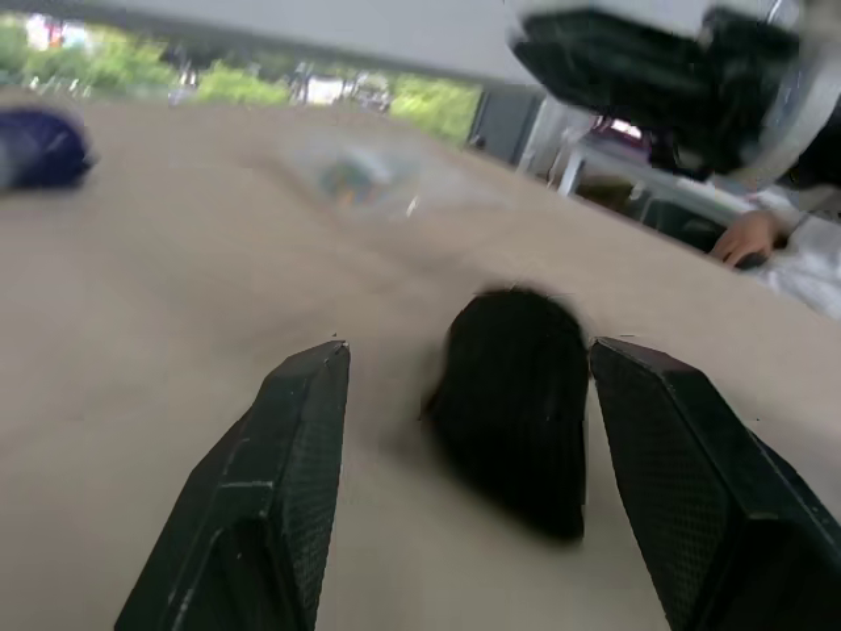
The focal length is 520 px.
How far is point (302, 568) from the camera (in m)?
0.07
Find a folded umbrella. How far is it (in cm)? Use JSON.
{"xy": [38, 146], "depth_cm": 28.4}
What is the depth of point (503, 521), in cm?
18.8
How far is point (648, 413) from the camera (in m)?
0.08
